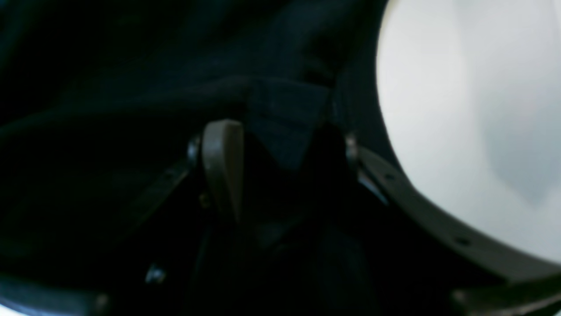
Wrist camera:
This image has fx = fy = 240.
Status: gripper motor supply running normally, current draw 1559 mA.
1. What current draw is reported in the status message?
The reported current draw is 1559 mA.
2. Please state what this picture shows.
The picture shows a close view of dark, creased fabric on a pale surface, with the dark fingers of a gripper positioned over it.
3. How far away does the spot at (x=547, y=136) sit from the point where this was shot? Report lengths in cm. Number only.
12.8
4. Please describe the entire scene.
A dark, wrinkled piece of fabric fills most of the view, with a raised fold near the middle. Dark gripper fingers extend in from the lower part of the image, and a pale, smooth surface is visible on the right. The image is dim and somewhat blurry.
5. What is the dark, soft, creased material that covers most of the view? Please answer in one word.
Fabric
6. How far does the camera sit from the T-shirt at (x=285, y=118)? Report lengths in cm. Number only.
11.3
